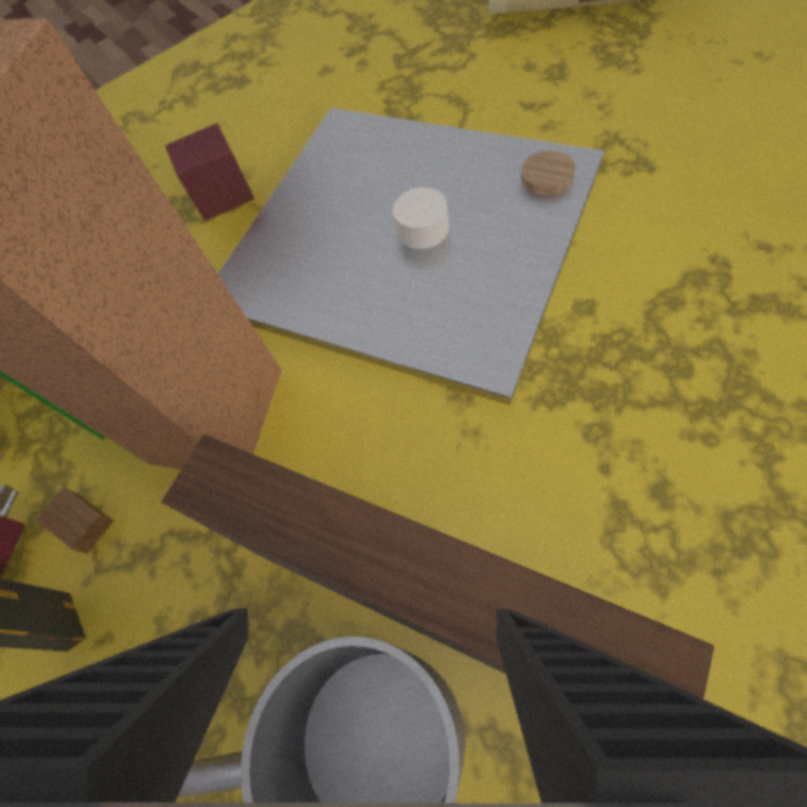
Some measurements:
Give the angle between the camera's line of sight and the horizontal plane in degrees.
~62 deg
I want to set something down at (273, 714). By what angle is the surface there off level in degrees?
~90 deg
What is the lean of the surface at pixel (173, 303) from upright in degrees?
~0 deg
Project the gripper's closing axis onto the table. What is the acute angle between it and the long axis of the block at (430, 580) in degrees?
~24 deg
